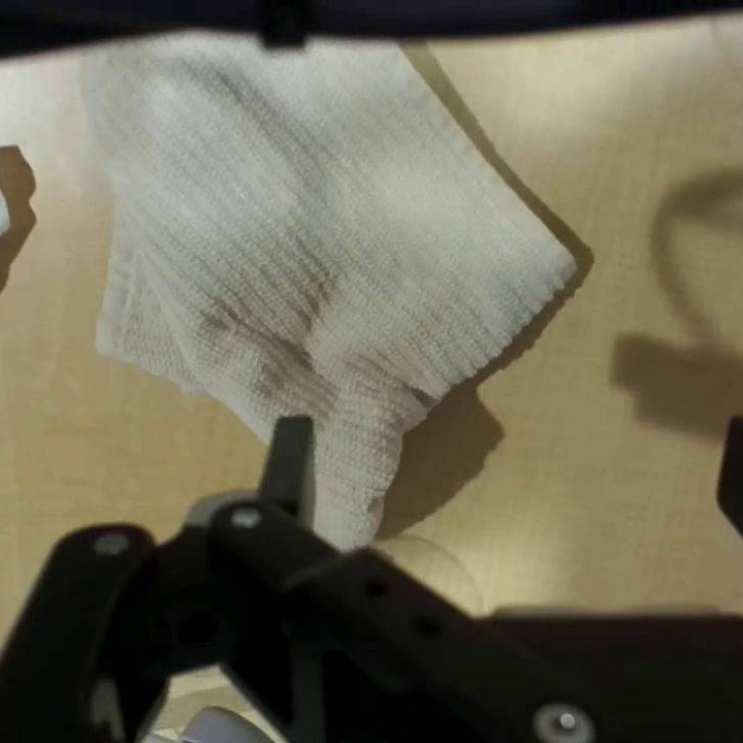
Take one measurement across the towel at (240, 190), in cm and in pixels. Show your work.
True size: about 17.3 cm
Opposite edges: (92, 67), (466, 379)
Size in pixels = sqrt((466 - 92)^2 + (379 - 67)^2) = 487 px
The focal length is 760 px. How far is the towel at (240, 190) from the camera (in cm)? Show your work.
Depth = focal length * true size / size in pixels = 760 * 17.3 / 487 = 27.0 cm
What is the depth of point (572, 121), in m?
0.294
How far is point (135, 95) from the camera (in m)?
0.253
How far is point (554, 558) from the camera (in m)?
0.352
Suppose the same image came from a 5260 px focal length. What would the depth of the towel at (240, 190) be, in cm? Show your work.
Depth = focal length * true size / size in pixels = 5260 * 17.3 / 487 = 186.9 cm
